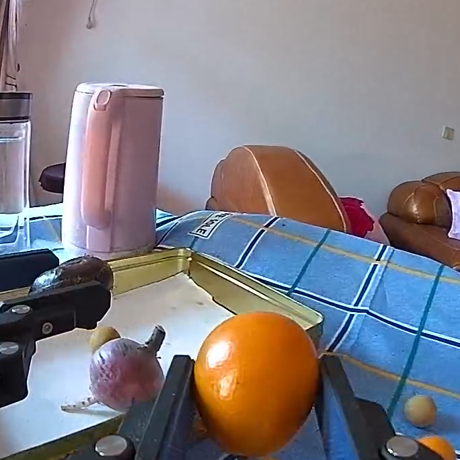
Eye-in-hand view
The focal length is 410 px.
(1) is the orange near (256, 366) over 10 mm wide
(yes/no)
Solution: yes
(2) Need the closer of the tray near (29, 433) and the orange near (256, 366) to the camera.
Solution: the orange
(3) How far apart, point to point, are the tray near (29, 433) and the orange near (256, 366), in millimeters?
Solution: ~206 mm
